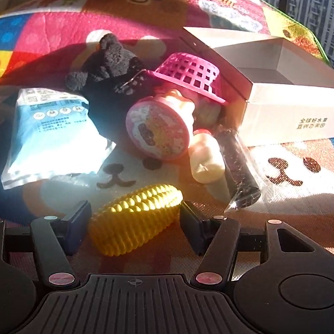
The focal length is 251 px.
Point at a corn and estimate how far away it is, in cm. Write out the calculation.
Location: (137, 219)
Opposite edges: (125, 195), (148, 241)
Apparent span = sqrt((148 - 125)^2 + (241 - 195)^2) = 51 px
Real span ≈ 3.0 cm
Depth = focal length * real span / apparent span = 251 * 3.0 / 51 = 14.8 cm
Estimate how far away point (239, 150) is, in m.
0.186
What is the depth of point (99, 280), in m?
0.061
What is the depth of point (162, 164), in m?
0.209
